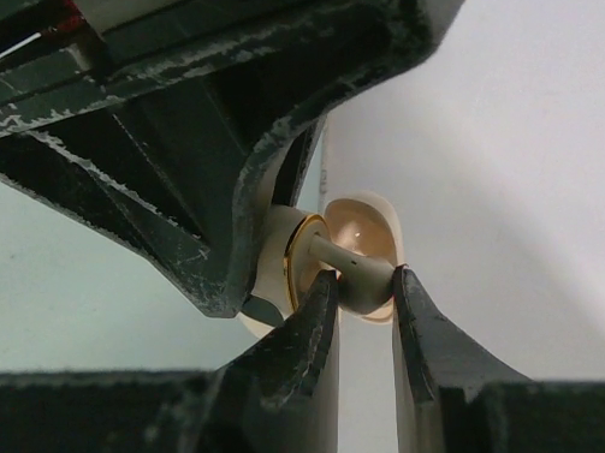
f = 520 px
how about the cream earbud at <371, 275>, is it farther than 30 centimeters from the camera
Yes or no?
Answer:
No.
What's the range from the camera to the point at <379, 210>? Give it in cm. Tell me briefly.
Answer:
Seen from the camera, the point at <379, 210> lies at a depth of 15.4 centimeters.
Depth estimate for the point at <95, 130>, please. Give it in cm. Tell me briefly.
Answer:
Relative to the camera, the point at <95, 130> sits at a depth of 10.6 centimeters.
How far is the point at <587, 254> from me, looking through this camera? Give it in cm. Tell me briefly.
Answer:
The estimated depth of the point at <587, 254> from the camera is 50.1 centimeters.
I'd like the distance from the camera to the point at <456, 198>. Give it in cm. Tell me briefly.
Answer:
The point at <456, 198> is at a depth of 57.9 centimeters.
